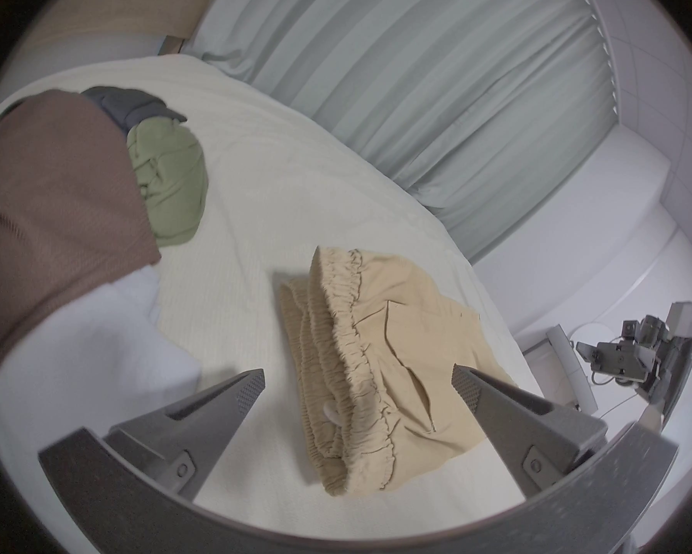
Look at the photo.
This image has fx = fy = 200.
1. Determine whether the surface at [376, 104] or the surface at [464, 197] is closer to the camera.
surface at [376, 104]
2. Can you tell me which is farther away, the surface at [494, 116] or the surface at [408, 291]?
surface at [494, 116]
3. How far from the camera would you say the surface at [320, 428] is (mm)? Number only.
105
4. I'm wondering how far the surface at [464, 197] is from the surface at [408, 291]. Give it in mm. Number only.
1530
